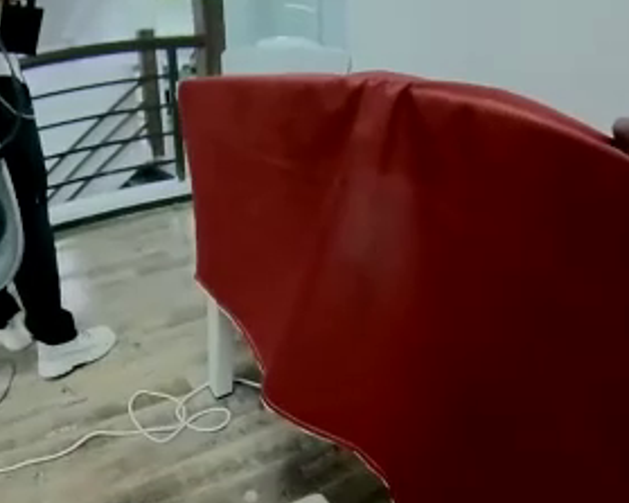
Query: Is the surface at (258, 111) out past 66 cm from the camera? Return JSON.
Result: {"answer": false}
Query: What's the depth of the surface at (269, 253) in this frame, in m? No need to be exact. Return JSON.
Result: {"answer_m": 0.45}
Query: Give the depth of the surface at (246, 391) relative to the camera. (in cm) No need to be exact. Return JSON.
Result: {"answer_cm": 90}
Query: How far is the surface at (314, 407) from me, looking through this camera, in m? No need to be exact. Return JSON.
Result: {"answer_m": 0.39}
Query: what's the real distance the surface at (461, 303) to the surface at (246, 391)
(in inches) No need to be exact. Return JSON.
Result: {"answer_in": 31}
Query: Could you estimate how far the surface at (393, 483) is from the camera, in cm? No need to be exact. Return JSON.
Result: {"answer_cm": 34}
